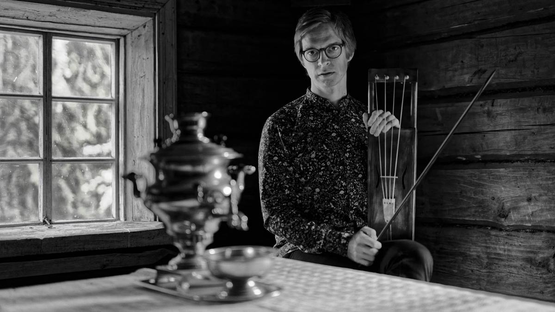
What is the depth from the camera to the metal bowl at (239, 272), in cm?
119.1
